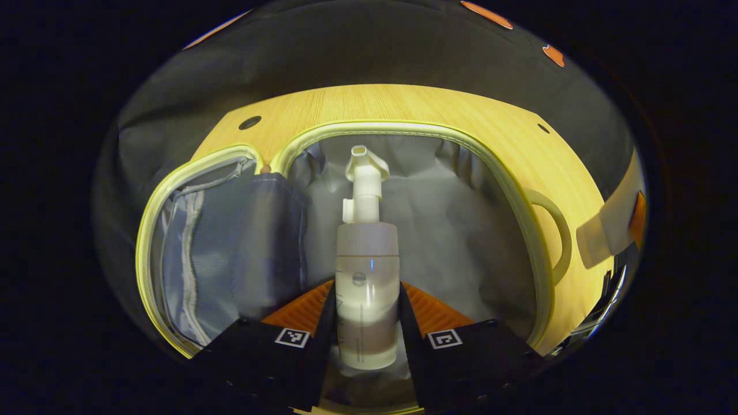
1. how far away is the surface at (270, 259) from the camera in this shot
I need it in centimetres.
~12.4 cm
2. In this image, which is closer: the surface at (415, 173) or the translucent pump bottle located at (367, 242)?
the translucent pump bottle located at (367, 242)
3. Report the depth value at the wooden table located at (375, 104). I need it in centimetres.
~33.9 cm
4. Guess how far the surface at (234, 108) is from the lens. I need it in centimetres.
~34.0 cm
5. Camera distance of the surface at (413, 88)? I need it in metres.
~0.379 m
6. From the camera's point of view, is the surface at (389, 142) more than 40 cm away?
no
